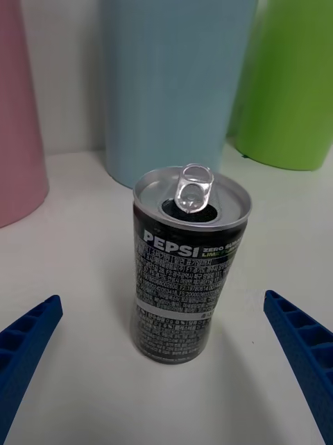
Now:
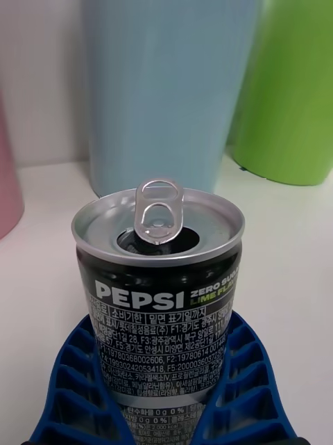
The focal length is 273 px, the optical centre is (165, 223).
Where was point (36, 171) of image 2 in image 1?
[57, 159]
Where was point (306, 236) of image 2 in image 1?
[302, 212]
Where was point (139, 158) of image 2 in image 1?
[151, 142]
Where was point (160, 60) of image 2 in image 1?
[169, 54]
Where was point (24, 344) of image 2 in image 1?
[60, 290]
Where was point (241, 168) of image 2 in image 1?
[243, 156]
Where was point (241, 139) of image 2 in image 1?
[244, 129]
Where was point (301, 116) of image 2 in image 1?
[298, 105]
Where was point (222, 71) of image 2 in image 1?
[223, 63]
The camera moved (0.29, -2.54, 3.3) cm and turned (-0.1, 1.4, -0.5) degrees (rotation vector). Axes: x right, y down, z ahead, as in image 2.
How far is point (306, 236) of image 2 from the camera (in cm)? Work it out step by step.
Same point in image 1: (302, 212)
Lens distortion: small
Corrected for the turn = (302, 212) rotated by (0.1, -1.4, 0.5) degrees = (294, 213)
Parallax in y = 213 - 236 = -23 px
Pixels from centre = 213 - 223 = -10 px
Depth = (focal length * move down - pixels from centre * move ahead) / parallax = (273 * (-2.54) - (-10) * 3.3) / (-23) = (-693.42 - (-33)) / (-23) = -660.42 / (-23) = 28.7 cm
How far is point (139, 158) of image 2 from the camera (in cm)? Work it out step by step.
Same point in image 1: (151, 142)
Lens distortion: small
Corrected for the turn = (151, 142) rotated by (0.1, -1.4, 0.5) degrees = (145, 141)
Parallax in y = 141 - 158 = -17 px
Pixels from centre = 141 - 223 = -82 px
Depth = (focal length * move down - pixels from centre * move ahead) / parallax = (273 * (-2.54) - (-82) * 3.3) / (-17) = (-693.42 - (-270.6)) / (-17) = -422.82 / (-17) = 24.9 cm
